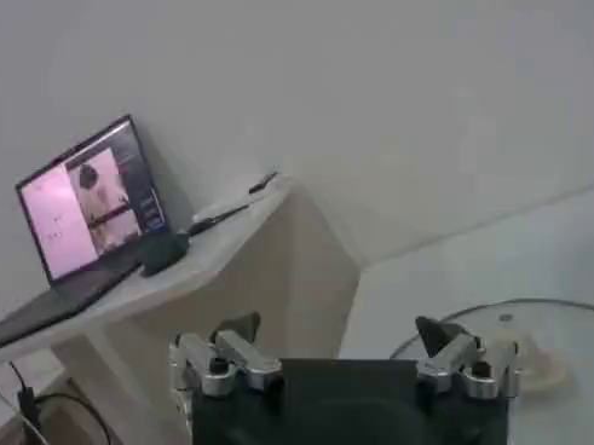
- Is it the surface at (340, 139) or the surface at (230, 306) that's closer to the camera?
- The surface at (340, 139).
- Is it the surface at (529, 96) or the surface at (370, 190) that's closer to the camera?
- The surface at (529, 96).
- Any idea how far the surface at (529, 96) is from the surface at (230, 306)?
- 26.2 in.
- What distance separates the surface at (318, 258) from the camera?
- 29.7 in.
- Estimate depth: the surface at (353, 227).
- 28.2 in.
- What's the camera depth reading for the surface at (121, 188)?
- 30.7 in.
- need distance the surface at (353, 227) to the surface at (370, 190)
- 3.0 in.
